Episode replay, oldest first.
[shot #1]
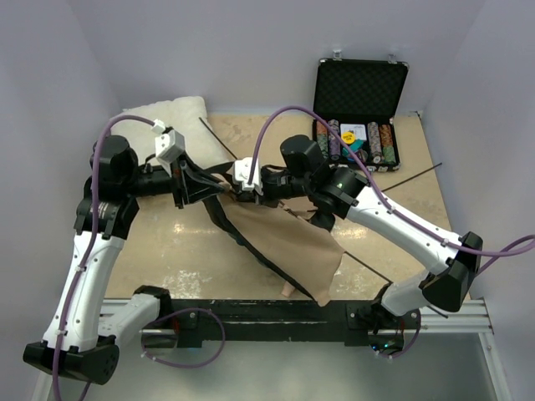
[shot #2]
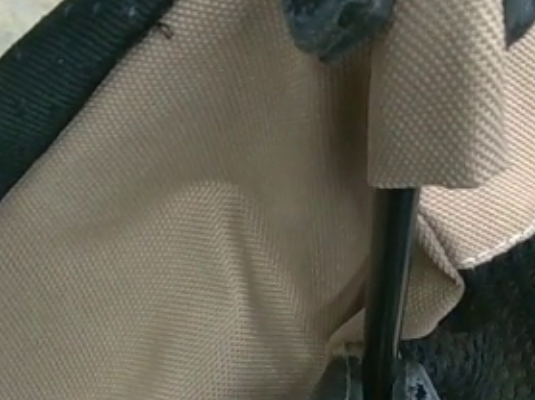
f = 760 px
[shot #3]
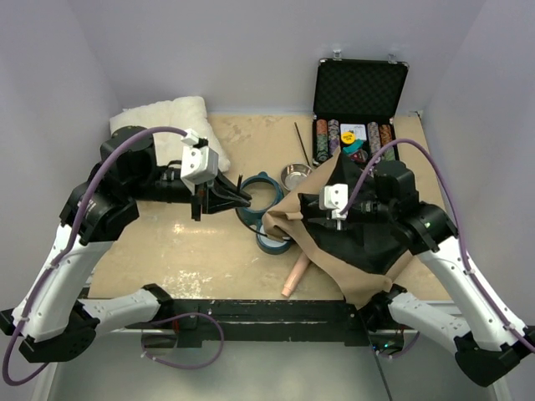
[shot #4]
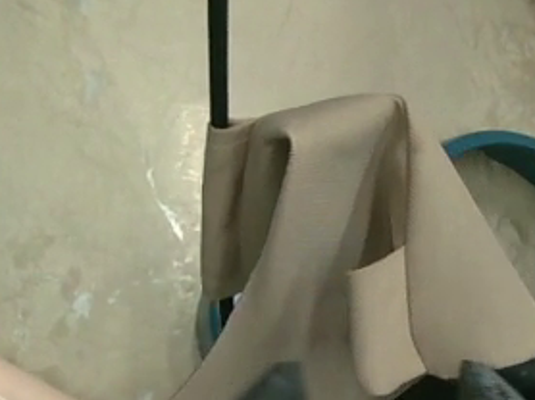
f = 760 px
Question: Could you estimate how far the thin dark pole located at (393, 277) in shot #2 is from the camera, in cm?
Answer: 10.6 centimeters

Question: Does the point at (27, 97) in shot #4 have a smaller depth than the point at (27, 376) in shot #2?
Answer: no

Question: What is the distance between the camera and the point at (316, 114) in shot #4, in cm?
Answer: 23.4 centimeters

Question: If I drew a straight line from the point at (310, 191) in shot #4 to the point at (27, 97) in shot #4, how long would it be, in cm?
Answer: 27.3 centimeters

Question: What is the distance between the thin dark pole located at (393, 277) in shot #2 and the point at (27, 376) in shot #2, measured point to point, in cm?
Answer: 7.2 centimeters

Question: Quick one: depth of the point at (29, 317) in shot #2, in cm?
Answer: 13.8 centimeters

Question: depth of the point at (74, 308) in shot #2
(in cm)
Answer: 13.8 centimeters

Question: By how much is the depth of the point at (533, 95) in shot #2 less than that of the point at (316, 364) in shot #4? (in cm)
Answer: 11.0 centimeters

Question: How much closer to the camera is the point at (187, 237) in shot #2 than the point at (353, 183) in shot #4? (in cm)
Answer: 9.6 centimeters

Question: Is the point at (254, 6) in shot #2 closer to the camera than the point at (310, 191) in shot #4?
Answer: yes

